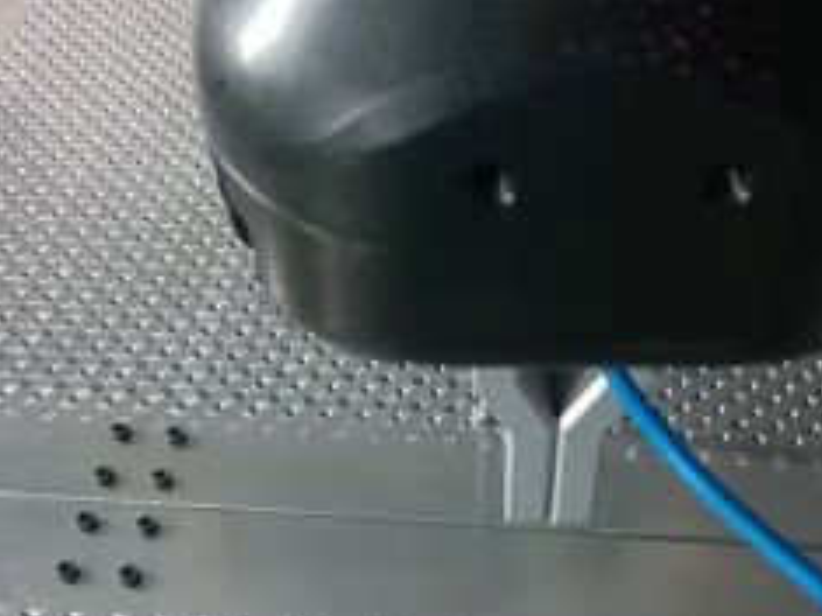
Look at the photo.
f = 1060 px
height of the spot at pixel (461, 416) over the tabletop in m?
0.000 m
